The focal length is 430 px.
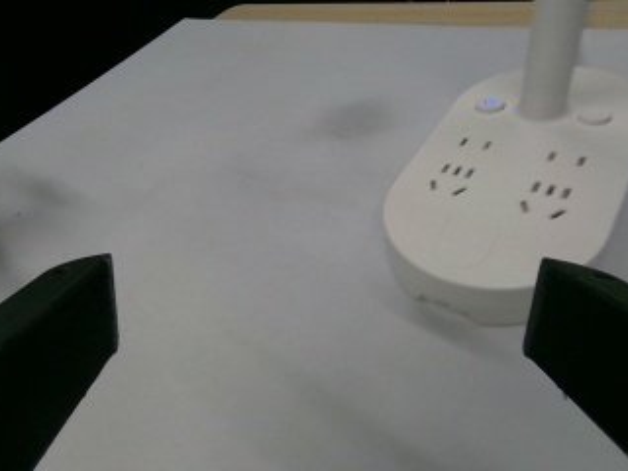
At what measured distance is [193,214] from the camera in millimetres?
304

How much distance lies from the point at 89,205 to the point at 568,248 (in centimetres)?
33.9

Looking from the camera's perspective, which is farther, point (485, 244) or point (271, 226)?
point (271, 226)

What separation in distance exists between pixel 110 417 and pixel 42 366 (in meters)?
0.174

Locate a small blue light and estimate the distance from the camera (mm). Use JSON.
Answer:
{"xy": [487, 101], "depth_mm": 262}

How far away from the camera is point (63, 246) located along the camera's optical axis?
1.037 ft

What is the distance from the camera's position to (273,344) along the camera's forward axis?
8.56 inches

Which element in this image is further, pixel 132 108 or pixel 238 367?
pixel 132 108

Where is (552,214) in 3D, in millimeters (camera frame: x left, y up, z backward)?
(-104, 9, -197)

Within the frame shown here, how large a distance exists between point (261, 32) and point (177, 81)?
0.395ft

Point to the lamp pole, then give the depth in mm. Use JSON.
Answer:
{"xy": [552, 53], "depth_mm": 215}

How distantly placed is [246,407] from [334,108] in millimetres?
247

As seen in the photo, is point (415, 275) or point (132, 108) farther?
point (132, 108)

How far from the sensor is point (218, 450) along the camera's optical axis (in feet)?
0.614

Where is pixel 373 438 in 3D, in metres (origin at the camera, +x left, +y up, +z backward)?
(-0.024, -0.083, -0.178)

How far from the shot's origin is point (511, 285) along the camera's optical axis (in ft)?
0.586

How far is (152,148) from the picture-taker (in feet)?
1.267

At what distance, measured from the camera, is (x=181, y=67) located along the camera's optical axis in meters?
0.499

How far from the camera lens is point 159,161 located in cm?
36.6
